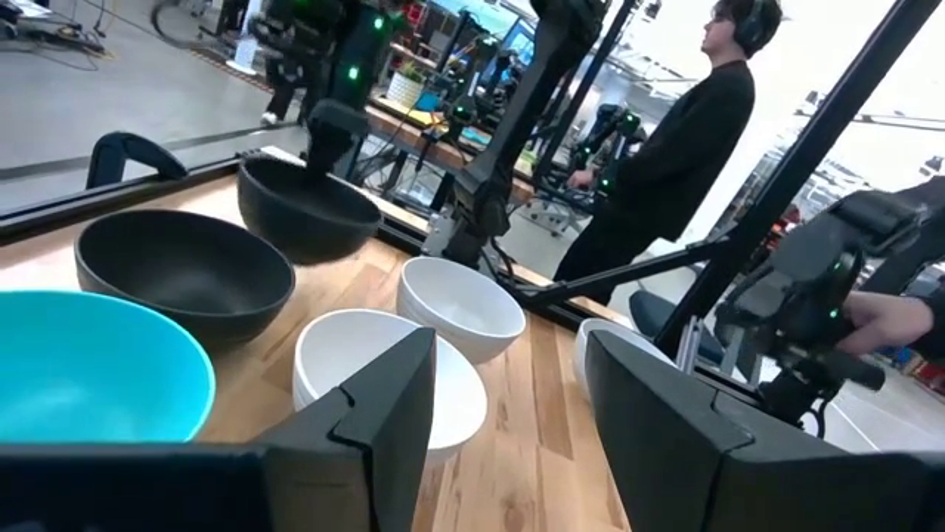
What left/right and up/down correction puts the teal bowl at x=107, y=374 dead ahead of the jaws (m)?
left 0.244 metres, down 0.109 metres

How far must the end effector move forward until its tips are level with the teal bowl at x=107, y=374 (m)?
0.161 metres

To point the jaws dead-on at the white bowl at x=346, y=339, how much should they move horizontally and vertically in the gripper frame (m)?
left 0.122 metres, down 0.140 metres

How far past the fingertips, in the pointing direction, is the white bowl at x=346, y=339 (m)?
0.268 metres

